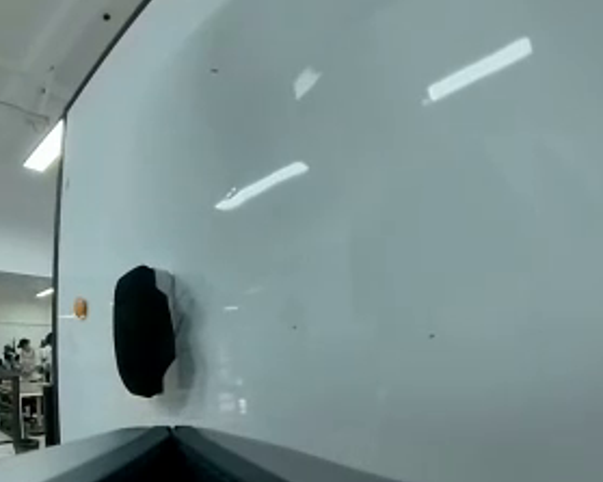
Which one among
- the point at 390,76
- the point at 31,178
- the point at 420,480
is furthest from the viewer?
the point at 31,178

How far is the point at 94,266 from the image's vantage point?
36.5cm

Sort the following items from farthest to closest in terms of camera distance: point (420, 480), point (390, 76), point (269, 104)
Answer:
1. point (269, 104)
2. point (390, 76)
3. point (420, 480)

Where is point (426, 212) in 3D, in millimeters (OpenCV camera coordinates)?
(69, -15, 189)

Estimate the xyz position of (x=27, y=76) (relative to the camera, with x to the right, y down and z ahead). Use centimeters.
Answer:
(-212.0, -147.5, 191.9)

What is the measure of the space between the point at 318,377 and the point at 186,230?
17.0 cm

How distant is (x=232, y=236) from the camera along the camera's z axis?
25.3 cm

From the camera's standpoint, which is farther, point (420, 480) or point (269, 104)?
point (269, 104)

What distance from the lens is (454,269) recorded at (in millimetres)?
177

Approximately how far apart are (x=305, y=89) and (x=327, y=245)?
0.117 m

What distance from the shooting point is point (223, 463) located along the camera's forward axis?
0.246 ft

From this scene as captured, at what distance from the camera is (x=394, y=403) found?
0.578ft

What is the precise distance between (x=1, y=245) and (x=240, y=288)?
3898 millimetres

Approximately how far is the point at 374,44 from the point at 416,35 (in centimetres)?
2.8

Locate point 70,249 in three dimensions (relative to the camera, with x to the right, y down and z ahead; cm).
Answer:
(-35.2, 0.9, 41.9)

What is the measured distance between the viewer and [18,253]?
270.4cm

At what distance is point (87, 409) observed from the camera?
324 millimetres

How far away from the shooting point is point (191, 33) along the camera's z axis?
332 millimetres

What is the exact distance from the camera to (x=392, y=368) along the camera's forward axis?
181 mm

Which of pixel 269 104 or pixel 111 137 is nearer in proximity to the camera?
pixel 269 104

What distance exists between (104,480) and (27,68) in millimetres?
3125

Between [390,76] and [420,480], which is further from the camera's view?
[390,76]

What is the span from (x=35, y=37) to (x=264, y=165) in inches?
109.86
